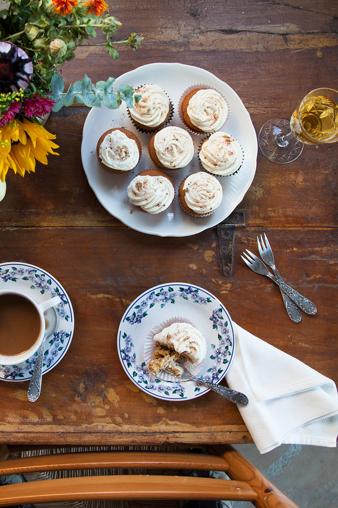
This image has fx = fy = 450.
1. Is the width of the frosted cupcake near <176, 348> above 2 inches? (yes/no)
Yes
2. how long is the silver dessert fork near <285, 296> actually, not in the image
5.9 inches.
3. Does the small dessert plate near <153, 322> measure less than 13 inches from side to side? (yes/no)
Yes
4. which is nearer, the eucalyptus sprig or the silver dessert fork near <285, 296>
The eucalyptus sprig is closer.
5. More than 9.3 inches wide: is that true of the paper cupcake liner near <153, 346>? (yes/no)
No
